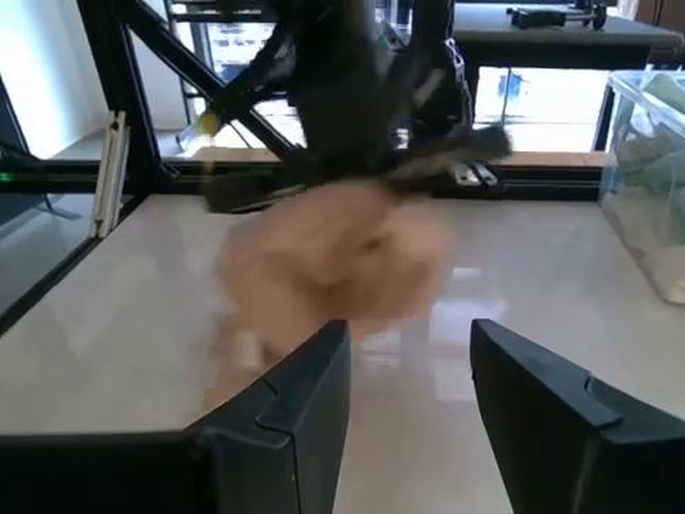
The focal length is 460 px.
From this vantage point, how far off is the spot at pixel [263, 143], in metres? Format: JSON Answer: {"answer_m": 0.538}
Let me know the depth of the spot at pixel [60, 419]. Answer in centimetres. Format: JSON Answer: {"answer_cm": 30.7}
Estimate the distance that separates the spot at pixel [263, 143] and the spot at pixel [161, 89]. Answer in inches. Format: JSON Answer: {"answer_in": 5.2}
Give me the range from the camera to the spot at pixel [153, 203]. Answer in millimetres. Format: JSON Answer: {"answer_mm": 570}
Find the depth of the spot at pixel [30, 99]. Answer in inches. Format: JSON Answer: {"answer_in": 103.3}
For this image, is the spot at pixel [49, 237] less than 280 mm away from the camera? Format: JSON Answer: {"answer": false}
